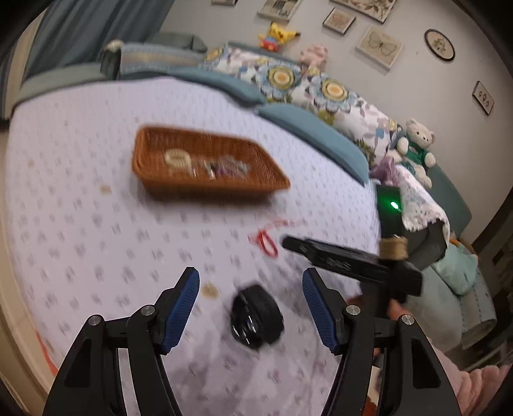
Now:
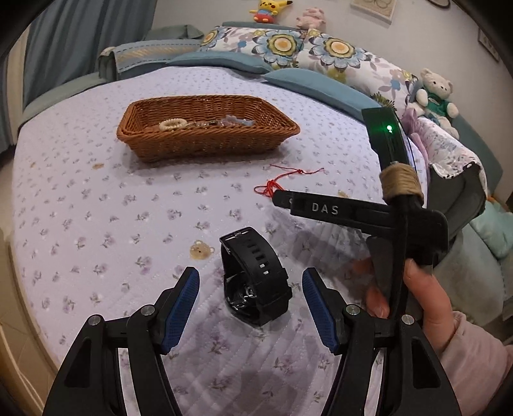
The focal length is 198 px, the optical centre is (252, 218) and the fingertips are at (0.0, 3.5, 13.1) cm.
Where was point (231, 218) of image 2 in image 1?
[232, 264]
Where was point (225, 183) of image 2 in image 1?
[225, 229]
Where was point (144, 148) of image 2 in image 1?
[156, 187]
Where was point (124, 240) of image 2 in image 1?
[143, 276]
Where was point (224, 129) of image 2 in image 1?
[226, 179]
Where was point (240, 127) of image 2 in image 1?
[239, 179]
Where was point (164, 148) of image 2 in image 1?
[172, 189]
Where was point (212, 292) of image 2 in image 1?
[220, 323]
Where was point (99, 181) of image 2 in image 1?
[109, 208]
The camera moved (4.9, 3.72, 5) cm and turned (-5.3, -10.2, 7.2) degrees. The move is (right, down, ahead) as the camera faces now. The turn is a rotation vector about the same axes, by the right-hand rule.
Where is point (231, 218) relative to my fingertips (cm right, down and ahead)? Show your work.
In image 1: (232, 264)
Lens distortion: small
Corrected for the turn = (232, 264) rotated by (5.3, 10.2, -7.2) degrees = (272, 245)
Shift in x = 272 - 231 = 41 px
Pixels from centre = 272 - 252 = 20 px
Depth = (focal length * move right - pixels from centre * move ahead) / shift = (198 * 4.9 - 20 * 5) / 41 = (970.2 - 100) / 41 = 870.2 / 41 = 21.2 cm
Right of the camera = (x - centre x) * depth / focal length = (231 - 252) * 21.2 / 198 = -2.2 cm
Down from the camera = (y - centre y) * depth / focal length = (218 - 218) * 21.2 / 198 = 0.0 cm
From the fingertips = (right, down, depth) - fingertips = (-2.2, 0.0, 21.2) - (0.0, 3.5, 13.1) = (-2.2, -3.5, 8.1) cm
Is that point where the fingertips would close? no
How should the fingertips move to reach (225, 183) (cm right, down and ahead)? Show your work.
In image 1: (225, 229)
Lens distortion: small
Corrected for the turn = (225, 229) rotated by (5.3, 10.2, -7.2) degrees = (261, 212)
Shift in x = 261 - 225 = 36 px
Pixels from centre = 261 - 252 = 9 px
Depth = (focal length * move right - pixels from centre * move ahead) / shift = (198 * 4.9 - 9 * 5) / 36 = (970.2 - 45) / 36 = 925.2 / 36 = 25.7 cm
Right of the camera ~ -3.5 cm
Down from the camera ~ -4.7 cm
From the fingertips = (right, down, depth) - fingertips = (-3.5, -4.7, 25.7) - (0.0, 3.5, 13.1) = (-3.5, -8.2, 12.6) cm
Is that point where the fingertips would close? no
